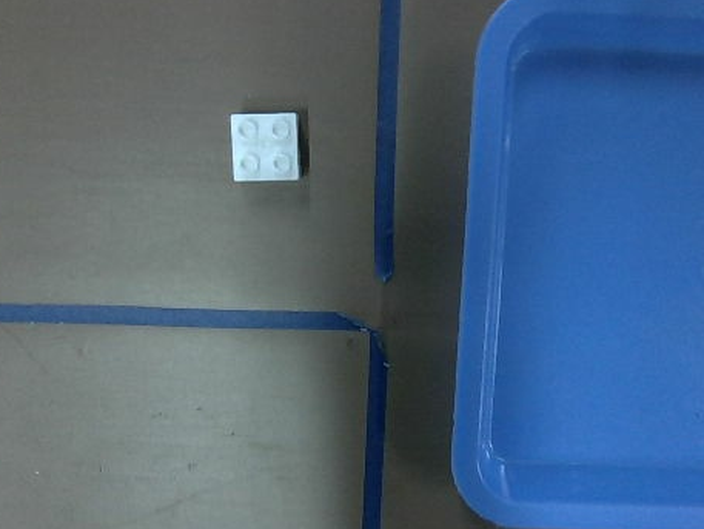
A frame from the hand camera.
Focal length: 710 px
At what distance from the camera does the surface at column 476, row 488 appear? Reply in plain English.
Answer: 360 mm from the camera.
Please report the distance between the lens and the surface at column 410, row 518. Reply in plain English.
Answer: Approximately 399 mm.
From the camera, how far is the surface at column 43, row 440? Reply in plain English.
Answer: It's about 393 mm away.
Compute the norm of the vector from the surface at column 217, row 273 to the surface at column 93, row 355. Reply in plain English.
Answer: Approximately 82 mm.
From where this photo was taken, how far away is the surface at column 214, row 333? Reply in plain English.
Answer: Its depth is about 384 mm.
